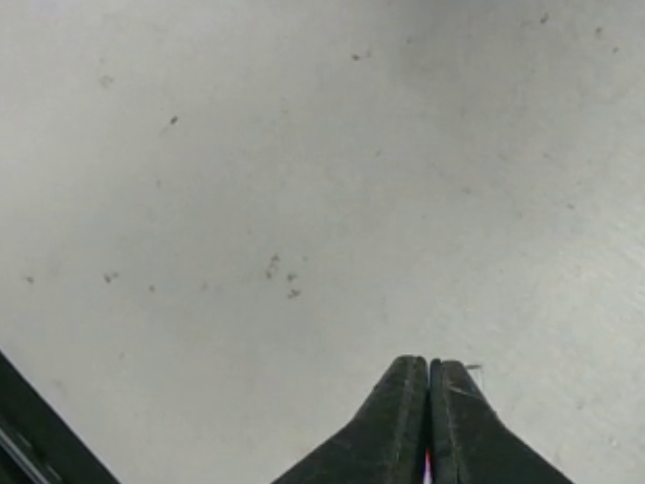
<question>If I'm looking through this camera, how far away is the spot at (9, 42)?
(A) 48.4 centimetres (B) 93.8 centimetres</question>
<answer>A</answer>
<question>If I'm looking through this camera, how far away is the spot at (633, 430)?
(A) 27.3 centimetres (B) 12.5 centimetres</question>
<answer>A</answer>
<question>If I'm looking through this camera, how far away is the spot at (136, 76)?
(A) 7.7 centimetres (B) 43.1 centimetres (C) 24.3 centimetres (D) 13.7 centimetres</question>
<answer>B</answer>
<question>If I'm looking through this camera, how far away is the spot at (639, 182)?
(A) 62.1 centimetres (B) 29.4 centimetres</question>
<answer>B</answer>
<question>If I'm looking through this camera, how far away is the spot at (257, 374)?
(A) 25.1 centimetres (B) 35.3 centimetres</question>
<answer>B</answer>
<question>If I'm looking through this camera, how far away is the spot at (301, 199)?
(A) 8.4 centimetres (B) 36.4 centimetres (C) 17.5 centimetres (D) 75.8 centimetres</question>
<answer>B</answer>
